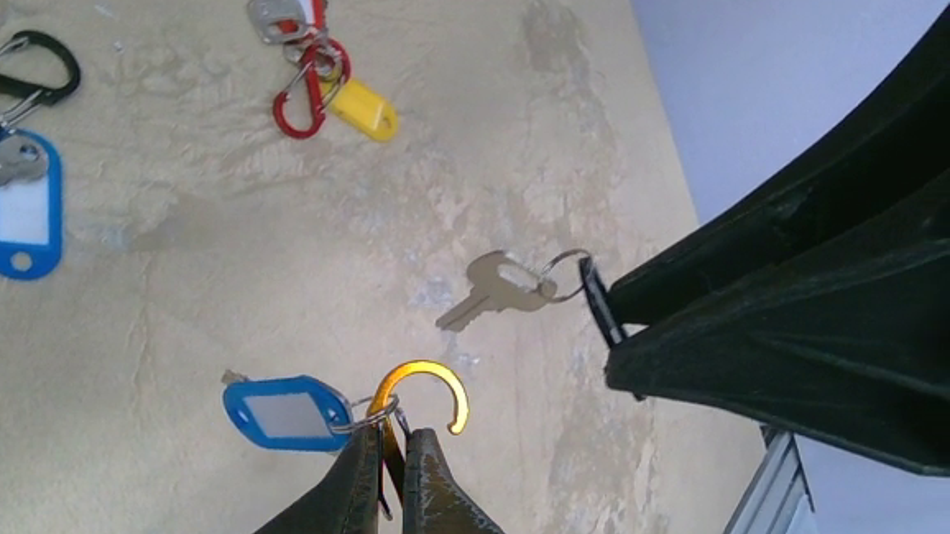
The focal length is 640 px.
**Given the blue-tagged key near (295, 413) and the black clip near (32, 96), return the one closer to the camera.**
the blue-tagged key

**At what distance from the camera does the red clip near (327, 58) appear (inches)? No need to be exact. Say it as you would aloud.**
eleven inches

